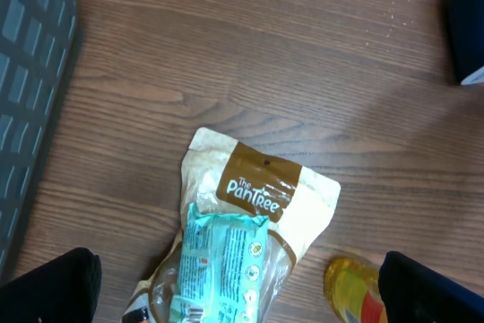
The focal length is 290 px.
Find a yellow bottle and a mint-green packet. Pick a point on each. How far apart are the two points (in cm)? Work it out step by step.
Yellow bottle: pixel (350, 288), depth ≈ 25.5 cm
Mint-green packet: pixel (217, 296), depth ≈ 24.9 cm
Offset across the image ≈ 11.7 cm
Depth offset = 25.5 - 24.9 = 0.6 cm
Distance = sqrt(offset across the image^2 + depth offset^2) = sqrt(11.7^2 + 0.6^2) = 11.7 cm
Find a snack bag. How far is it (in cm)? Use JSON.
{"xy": [240, 180], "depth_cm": 27.1}
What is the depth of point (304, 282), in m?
0.30
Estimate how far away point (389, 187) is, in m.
0.32
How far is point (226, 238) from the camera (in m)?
0.24
